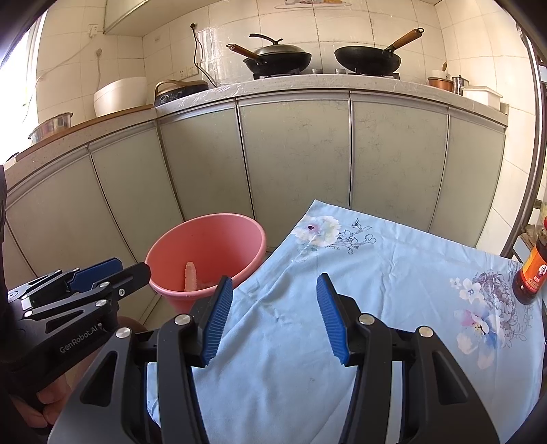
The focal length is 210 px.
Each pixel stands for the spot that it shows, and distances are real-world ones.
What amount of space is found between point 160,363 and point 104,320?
0.175ft

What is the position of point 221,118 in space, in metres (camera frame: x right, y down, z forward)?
(-0.195, -0.398, 0.695)

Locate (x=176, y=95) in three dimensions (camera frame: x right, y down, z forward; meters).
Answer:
(-0.446, -0.595, 0.758)

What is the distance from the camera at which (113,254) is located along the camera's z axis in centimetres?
57.2

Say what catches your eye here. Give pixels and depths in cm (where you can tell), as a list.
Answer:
- brown sauce bottle (532, 270)
- light blue flowered tablecloth (376, 273): 26.8 cm

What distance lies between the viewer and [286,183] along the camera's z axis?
794 mm

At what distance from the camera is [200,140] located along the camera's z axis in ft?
2.491

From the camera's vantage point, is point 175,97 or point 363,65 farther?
point 175,97

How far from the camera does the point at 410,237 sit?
305 mm

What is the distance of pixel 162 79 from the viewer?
1.086m

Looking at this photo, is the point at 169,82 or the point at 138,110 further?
the point at 169,82

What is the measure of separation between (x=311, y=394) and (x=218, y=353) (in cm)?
10.7

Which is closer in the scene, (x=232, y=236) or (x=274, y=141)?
(x=232, y=236)

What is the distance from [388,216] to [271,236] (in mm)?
520

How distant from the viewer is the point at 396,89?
0.500m

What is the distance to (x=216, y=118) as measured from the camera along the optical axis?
0.699 metres

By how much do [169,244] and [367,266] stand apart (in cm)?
36.8

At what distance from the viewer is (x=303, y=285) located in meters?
0.272
